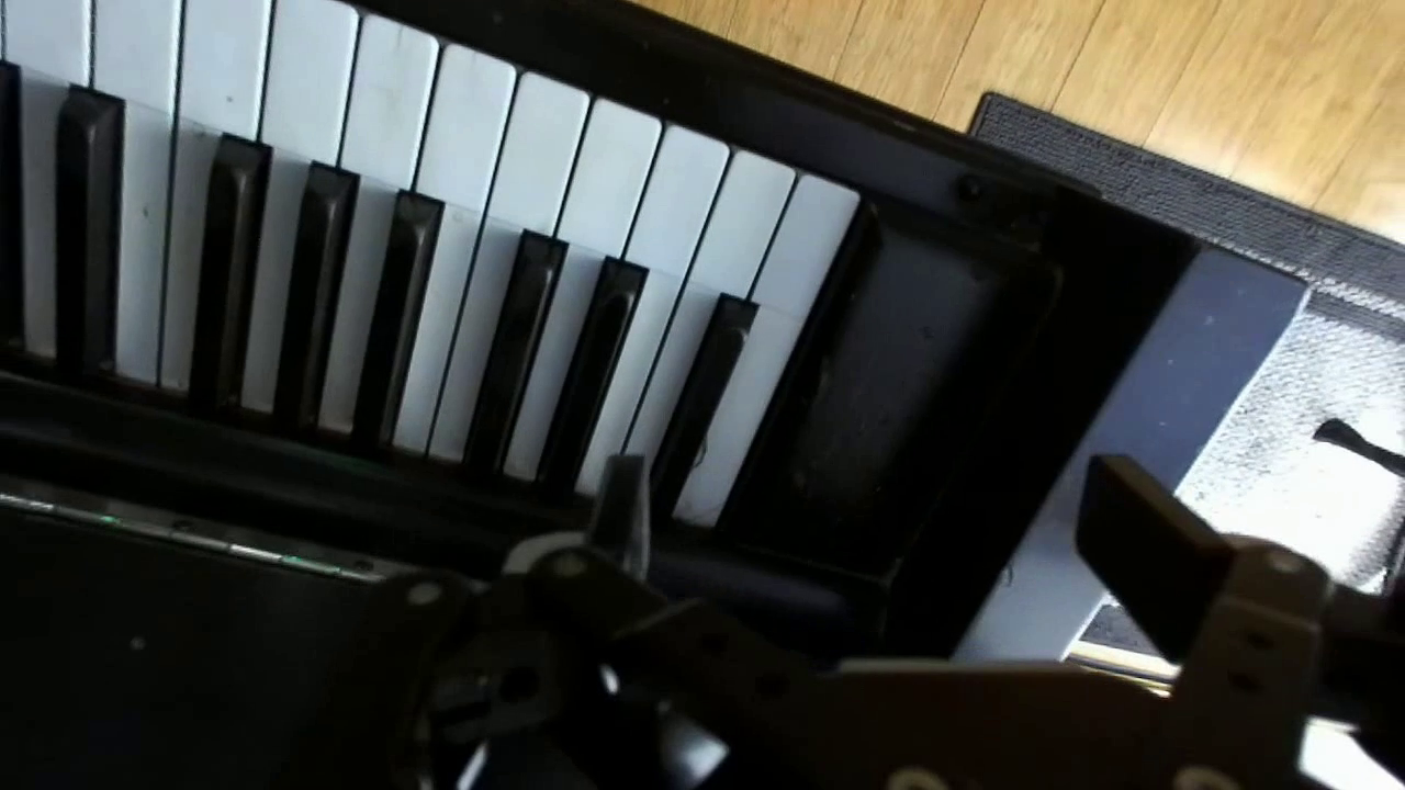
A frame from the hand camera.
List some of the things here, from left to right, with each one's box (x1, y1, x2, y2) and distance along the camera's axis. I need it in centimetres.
black piano: [0, 0, 1305, 659]; 27.8 cm
dark gray rug: [969, 93, 1405, 590]; 128.8 cm

